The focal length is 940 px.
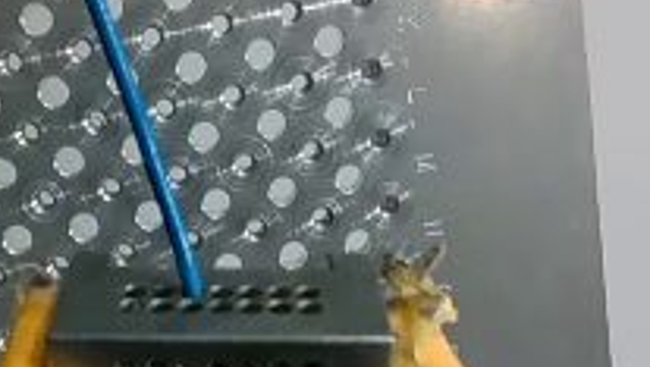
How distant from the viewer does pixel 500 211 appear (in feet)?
1.06

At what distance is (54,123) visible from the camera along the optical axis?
273 mm

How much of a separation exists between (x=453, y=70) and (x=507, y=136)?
0.03 meters

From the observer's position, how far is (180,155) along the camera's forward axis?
0.978ft

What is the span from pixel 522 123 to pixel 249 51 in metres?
0.09

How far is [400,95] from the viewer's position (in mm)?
312

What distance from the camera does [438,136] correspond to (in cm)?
31.6

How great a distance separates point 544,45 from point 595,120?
3.9 cm

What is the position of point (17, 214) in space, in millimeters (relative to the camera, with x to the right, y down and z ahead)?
(-91, 9, 274)

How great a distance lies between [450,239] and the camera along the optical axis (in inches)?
12.69

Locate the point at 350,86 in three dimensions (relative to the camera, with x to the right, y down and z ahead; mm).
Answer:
(8, -31, 309)

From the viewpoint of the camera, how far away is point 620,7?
13.23 inches

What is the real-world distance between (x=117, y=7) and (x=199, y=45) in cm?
2.6

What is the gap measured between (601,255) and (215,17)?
0.15 metres

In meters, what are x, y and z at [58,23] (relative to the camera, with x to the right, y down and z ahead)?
(-0.076, -0.046, 0.269)

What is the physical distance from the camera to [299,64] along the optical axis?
0.30 m

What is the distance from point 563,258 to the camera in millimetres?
329

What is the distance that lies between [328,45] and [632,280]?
0.14m
